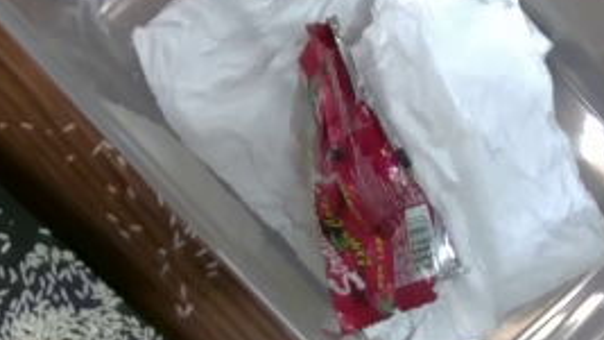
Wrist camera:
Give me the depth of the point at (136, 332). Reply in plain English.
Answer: The point at (136, 332) is at a depth of 36.9 centimeters.
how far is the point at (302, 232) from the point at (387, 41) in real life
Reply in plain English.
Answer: The estimated distance from the point at (302, 232) to the point at (387, 41) is 9.7 centimeters.
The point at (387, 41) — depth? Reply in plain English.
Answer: The camera sees the point at (387, 41) at a depth of 33.6 centimeters.
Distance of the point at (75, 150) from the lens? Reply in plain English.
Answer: The camera is separated from the point at (75, 150) by 38.2 centimeters.
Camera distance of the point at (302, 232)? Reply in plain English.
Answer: In this image, the depth of the point at (302, 232) is roughly 35.3 centimeters.
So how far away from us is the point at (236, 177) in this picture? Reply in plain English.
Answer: The estimated depth of the point at (236, 177) from the camera is 36.1 centimeters.
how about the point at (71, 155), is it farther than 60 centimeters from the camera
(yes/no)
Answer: No
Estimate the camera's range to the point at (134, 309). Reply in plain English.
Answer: The estimated depth of the point at (134, 309) from the camera is 37.0 centimeters.
